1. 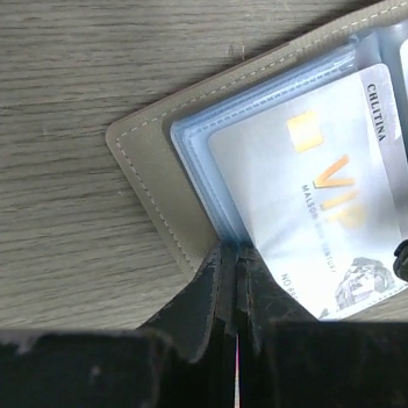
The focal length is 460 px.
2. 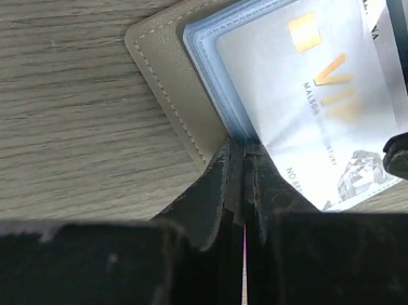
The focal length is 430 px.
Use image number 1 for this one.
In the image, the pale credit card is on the right.
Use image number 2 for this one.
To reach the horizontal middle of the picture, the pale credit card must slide left.
